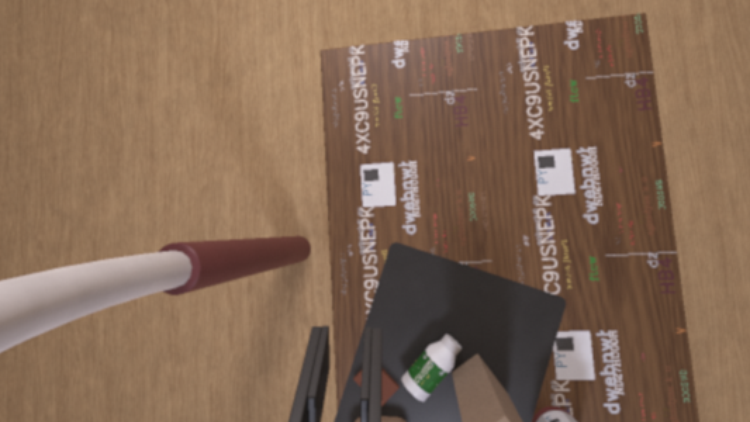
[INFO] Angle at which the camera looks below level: 83 degrees
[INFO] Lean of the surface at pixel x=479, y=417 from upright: 0 degrees
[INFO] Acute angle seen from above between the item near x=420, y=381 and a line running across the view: 49 degrees
